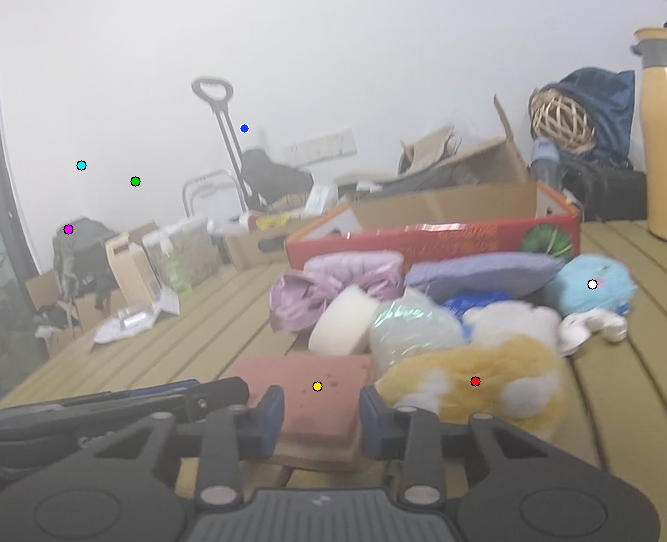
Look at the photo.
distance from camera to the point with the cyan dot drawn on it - 1443 millimeters
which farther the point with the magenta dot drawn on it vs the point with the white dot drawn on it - the point with the magenta dot drawn on it
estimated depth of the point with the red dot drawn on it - 140 millimeters
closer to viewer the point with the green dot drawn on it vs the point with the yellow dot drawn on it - the point with the yellow dot drawn on it
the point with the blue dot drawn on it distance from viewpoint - 1179 millimeters
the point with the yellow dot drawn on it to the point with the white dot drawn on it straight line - 224 millimeters
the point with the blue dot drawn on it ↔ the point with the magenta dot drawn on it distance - 1017 millimeters
